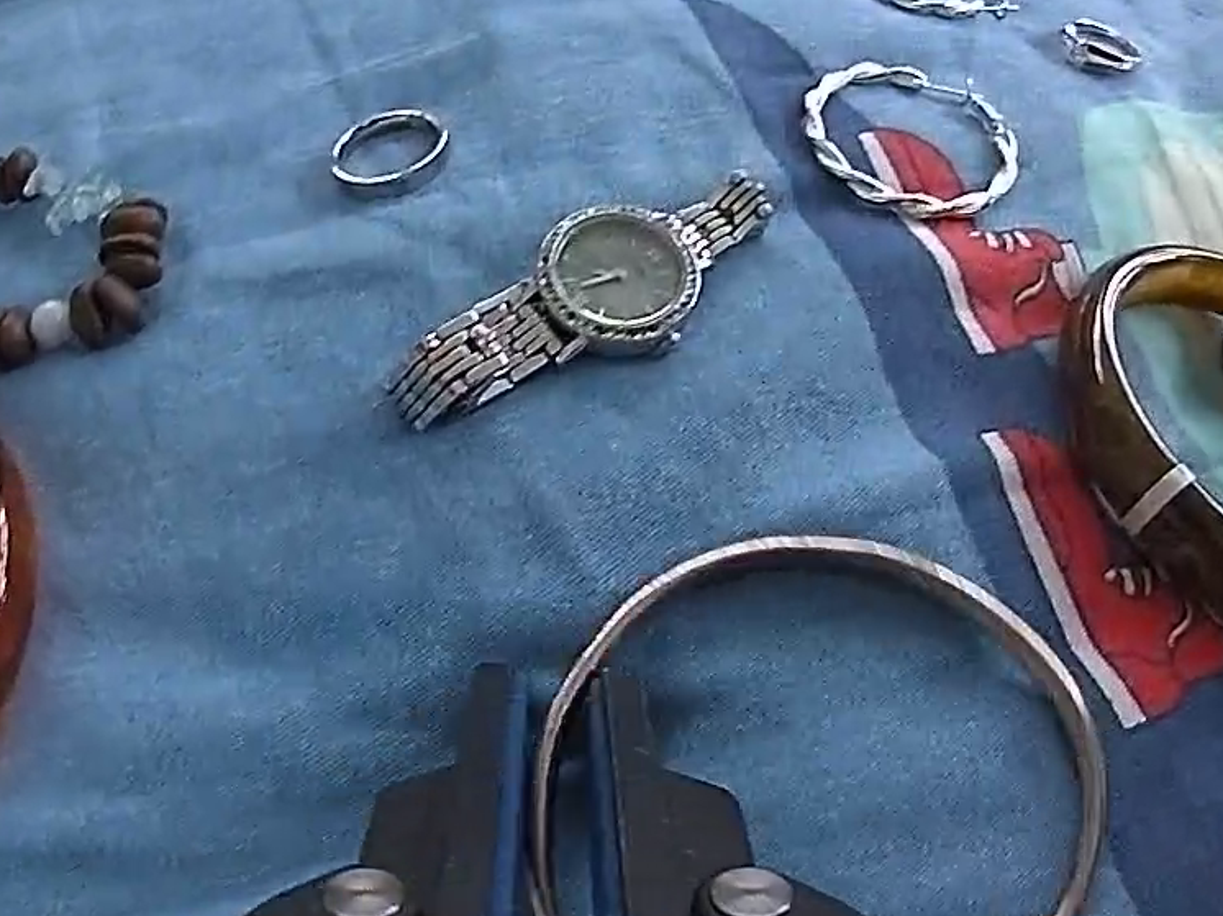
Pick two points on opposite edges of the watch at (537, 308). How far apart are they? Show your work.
True size ≈ 5.3 cm
Endpoints: (416, 347), (744, 242)
Size in the image = √((744 − 416)² + (347 − 242)²) = 344 px
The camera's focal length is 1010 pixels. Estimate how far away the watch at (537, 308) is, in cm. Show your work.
Depth = focal length × true size ÷ size in the image = 1010 × 5.3 ÷ 344 = 15.6 cm
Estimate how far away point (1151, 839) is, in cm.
9.9
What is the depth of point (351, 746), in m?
0.11
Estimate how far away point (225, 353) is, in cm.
14.6
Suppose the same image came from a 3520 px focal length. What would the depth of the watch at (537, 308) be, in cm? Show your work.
Depth = focal length × true size ÷ size in the image = 3520 × 5.3 ÷ 344 = 54.2 cm
